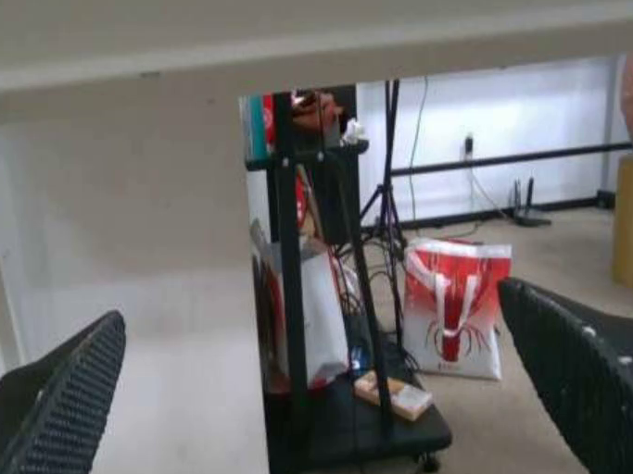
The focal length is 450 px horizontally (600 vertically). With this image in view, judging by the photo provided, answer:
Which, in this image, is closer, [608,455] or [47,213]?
[608,455]

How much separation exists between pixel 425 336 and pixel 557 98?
228.7cm

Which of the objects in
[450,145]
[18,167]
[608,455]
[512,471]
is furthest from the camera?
[450,145]

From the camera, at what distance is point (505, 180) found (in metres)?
3.132

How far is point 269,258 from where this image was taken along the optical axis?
115.2 centimetres

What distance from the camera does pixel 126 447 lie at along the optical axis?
2.788ft

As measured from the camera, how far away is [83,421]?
0.290 ft

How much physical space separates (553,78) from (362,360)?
244.2cm

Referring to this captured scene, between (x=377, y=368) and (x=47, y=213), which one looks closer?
(x=47, y=213)

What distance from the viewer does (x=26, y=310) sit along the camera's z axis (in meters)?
0.777

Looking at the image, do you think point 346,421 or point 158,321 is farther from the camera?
point 346,421

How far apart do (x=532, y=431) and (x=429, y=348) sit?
32.8cm

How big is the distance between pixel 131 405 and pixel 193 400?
4.75 inches

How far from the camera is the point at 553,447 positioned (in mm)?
1105

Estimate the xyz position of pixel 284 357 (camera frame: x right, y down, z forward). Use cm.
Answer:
(-7.8, 23.2, 113.3)

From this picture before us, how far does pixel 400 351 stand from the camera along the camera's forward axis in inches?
55.62

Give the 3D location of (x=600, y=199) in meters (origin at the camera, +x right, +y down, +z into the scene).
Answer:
(1.904, -0.181, 3.247)

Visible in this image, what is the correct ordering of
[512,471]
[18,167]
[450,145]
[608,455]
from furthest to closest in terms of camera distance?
[450,145]
[512,471]
[18,167]
[608,455]

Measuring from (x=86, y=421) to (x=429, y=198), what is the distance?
3.107 meters

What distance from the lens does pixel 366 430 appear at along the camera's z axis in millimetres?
1051

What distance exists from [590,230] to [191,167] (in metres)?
2.697

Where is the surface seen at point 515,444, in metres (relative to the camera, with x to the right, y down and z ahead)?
(0.480, 0.379, 1.118)

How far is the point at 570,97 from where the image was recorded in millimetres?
3124
